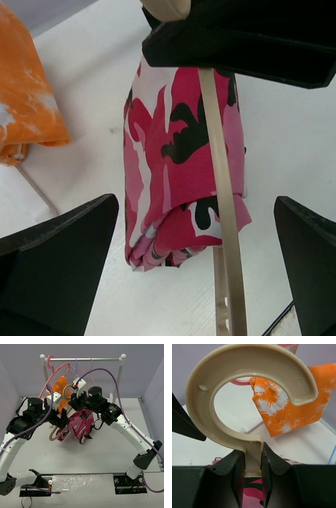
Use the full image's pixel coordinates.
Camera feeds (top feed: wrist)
How much more forward travel do the fingers need to be level with the orange cloth at [13, 86]?
Options: 417 mm | 213 mm
213 mm
what sideways move puts the gripper in line with the orange cloth at [13, 86]?
Options: 235 mm left | 235 mm right
235 mm left
